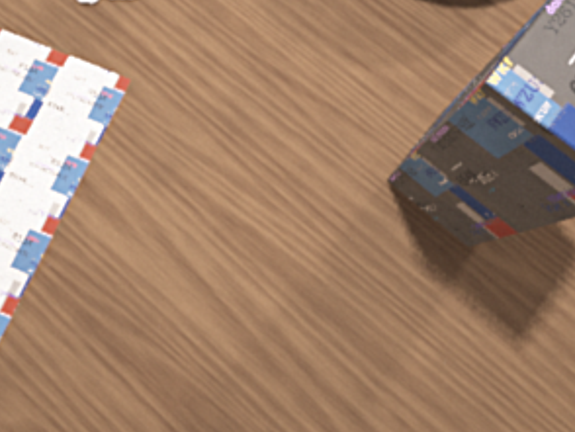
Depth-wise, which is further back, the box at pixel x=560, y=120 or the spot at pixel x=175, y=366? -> the spot at pixel x=175, y=366
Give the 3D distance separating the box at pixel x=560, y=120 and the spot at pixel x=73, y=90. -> 35.0 cm
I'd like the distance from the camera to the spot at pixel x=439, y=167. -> 35.8 cm
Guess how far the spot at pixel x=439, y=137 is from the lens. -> 32.3 cm
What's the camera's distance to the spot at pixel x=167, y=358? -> 42.9 cm
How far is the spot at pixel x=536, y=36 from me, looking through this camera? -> 24.7 cm
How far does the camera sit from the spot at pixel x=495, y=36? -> 47.1 cm
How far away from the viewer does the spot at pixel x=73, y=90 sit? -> 45.1 cm
